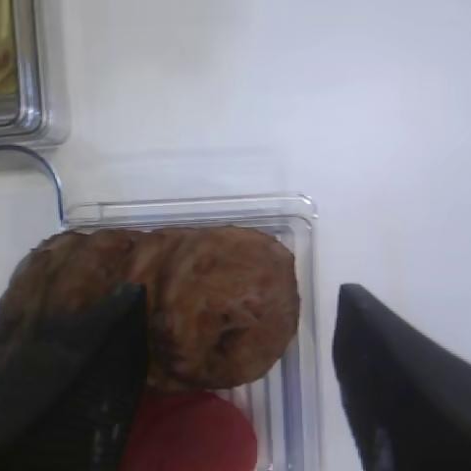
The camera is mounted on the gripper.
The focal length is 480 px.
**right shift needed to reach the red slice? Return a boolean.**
False

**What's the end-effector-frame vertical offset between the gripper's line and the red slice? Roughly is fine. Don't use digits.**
One hundred thirty-four millimetres down.

